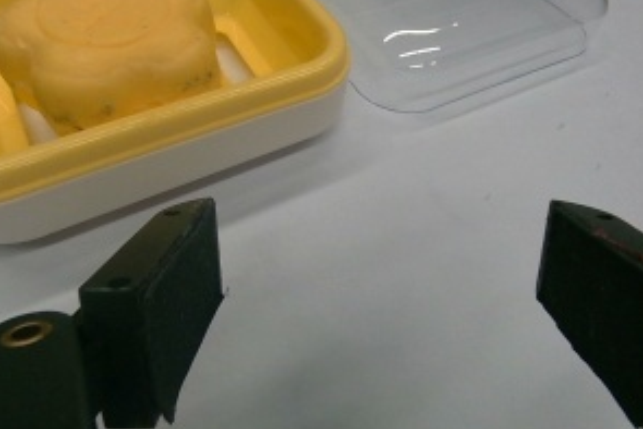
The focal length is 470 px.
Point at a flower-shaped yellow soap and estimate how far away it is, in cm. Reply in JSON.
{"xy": [101, 44], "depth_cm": 12.6}
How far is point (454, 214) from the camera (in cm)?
16.3
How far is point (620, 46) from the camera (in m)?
0.231
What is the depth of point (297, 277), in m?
0.144
